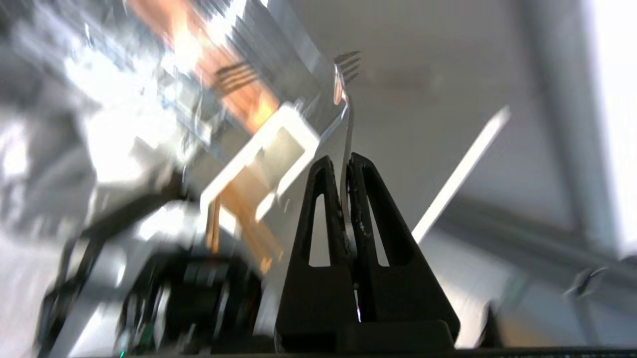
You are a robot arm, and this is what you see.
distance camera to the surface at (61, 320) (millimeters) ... 667
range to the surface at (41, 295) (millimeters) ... 834
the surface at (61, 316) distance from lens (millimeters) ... 667
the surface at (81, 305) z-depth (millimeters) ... 670
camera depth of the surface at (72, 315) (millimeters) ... 668
